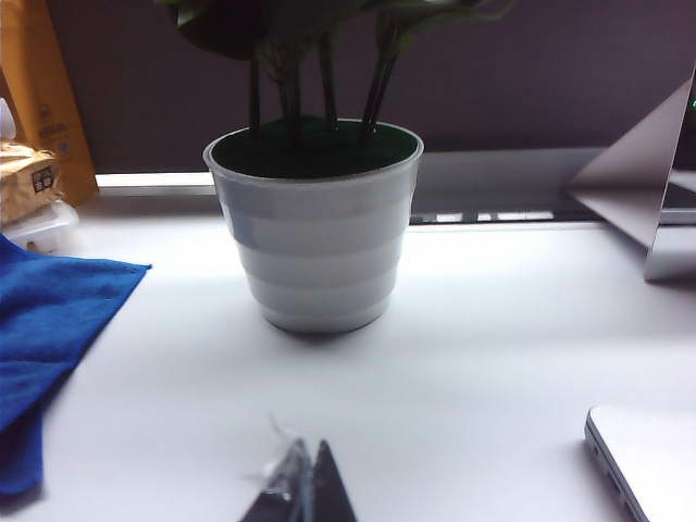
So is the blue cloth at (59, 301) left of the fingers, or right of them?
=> Left
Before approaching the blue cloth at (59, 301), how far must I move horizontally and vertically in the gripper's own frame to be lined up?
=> 252 mm to the left / 159 mm down
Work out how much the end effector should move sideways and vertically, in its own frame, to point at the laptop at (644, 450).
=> 156 mm to the right / 130 mm down
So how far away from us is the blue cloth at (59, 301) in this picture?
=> About 431 mm
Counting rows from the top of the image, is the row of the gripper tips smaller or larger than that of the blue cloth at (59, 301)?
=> Larger
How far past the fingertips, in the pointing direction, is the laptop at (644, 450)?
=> About 113 mm
